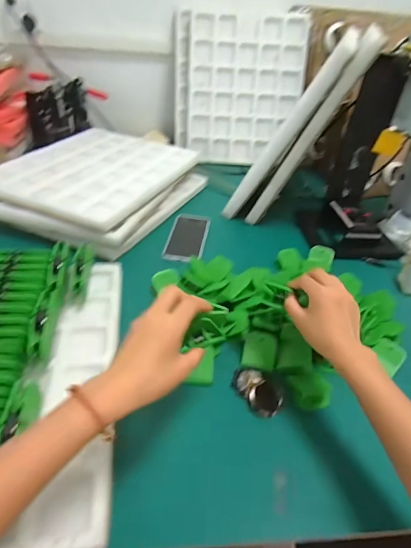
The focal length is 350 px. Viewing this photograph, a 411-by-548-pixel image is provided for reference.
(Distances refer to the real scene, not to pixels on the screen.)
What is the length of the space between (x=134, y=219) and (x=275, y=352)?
0.404 m

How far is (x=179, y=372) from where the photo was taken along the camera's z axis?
1.070ft

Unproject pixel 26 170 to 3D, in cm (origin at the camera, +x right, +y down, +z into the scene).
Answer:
(-40.1, -23.2, 77.4)

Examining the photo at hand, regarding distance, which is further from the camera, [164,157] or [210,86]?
[210,86]

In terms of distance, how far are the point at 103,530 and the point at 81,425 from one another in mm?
152

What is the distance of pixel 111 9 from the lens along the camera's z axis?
1.238 metres

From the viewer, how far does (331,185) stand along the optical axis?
83.0 centimetres

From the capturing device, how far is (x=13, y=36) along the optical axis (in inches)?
39.42

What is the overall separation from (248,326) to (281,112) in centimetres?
79.9

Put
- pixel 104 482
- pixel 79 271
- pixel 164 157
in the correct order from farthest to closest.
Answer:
pixel 164 157, pixel 79 271, pixel 104 482

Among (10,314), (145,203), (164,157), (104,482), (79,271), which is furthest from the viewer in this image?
(164,157)

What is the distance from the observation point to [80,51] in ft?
4.038

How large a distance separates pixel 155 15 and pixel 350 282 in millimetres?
1268

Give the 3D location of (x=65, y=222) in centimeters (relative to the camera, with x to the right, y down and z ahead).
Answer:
(-27.5, -10.1, 67.9)

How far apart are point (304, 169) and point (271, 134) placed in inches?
6.08

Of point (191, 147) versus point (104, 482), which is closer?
point (104, 482)

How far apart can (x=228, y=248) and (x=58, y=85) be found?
0.642 m

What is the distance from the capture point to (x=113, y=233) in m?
0.662

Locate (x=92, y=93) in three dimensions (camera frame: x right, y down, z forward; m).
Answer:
(-0.336, -0.539, 1.027)

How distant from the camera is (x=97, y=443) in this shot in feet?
1.293

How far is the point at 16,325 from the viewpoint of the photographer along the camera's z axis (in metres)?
0.468

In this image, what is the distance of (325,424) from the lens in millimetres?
464
